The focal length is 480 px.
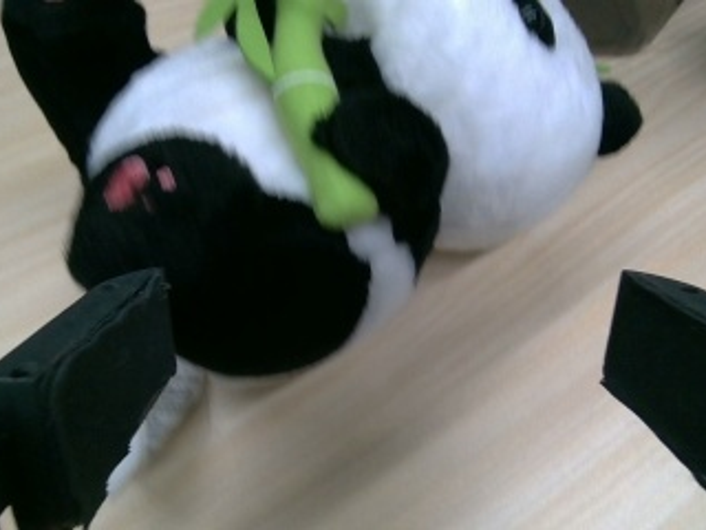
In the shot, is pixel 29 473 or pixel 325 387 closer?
pixel 29 473

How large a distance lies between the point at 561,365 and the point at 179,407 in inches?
6.56

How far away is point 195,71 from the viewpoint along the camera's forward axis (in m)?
0.147

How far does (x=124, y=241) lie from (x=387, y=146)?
0.245 feet

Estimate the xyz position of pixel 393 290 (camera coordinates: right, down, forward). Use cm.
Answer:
(1.4, 0.9, 16.4)

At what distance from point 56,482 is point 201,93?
0.114m

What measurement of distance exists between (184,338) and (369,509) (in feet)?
0.345

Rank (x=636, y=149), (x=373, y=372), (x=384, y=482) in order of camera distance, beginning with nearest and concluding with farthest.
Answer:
(x=384, y=482), (x=373, y=372), (x=636, y=149)

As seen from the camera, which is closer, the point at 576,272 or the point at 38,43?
the point at 38,43

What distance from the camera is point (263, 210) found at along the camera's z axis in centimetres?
13.1

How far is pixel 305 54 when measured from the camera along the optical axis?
14.0 centimetres

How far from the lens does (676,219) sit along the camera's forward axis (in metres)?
0.253

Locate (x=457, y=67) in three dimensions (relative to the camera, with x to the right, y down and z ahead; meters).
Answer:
(0.033, -0.062, 0.150)

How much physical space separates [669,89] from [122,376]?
349 millimetres

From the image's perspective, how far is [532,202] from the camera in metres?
0.181

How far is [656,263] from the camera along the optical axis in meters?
0.240

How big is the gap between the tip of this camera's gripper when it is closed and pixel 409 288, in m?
0.061

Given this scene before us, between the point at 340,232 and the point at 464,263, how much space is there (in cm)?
11.7

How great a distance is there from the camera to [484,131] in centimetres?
15.9

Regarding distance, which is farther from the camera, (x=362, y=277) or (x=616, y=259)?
(x=616, y=259)

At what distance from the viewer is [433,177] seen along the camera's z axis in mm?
143

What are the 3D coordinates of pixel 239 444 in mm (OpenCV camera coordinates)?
(-47, 75, 198)

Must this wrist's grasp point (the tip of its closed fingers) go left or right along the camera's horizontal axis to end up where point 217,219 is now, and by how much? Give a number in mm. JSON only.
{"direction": "left", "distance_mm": 44}

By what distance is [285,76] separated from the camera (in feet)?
0.449

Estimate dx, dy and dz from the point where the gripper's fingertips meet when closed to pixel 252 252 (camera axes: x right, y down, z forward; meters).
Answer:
(-0.036, -0.011, 0.018)

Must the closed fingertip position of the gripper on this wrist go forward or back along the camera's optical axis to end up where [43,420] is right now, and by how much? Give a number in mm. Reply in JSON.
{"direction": "back", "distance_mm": 55}

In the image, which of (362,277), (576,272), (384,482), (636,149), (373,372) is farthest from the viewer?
(636,149)
